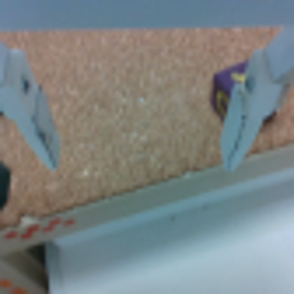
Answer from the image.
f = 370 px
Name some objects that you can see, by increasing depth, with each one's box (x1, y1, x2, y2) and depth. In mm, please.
purple box: [210, 63, 248, 119]; 257 mm
white plastic bin: [46, 168, 294, 294]; 339 mm

